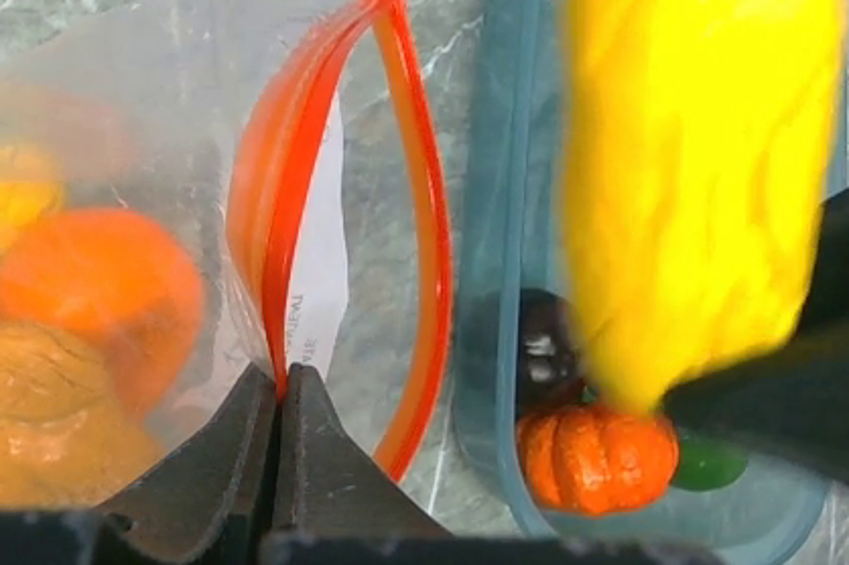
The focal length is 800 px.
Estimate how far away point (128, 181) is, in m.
0.333
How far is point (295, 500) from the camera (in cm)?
8.4
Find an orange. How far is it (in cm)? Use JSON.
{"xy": [104, 275], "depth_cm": 25.0}
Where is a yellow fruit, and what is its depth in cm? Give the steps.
Position in the image: (709, 1)
Edge pixels: (568, 127), (834, 129)
Size in pixels = √((834 − 568)² + (129 − 127)²) = 266 px
Physical size ≈ 4.7 cm
Distance from the camera = focal length × physical size ÷ size in pixels = 800 × 4.7 ÷ 266 = 14.1 cm
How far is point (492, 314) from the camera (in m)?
0.387
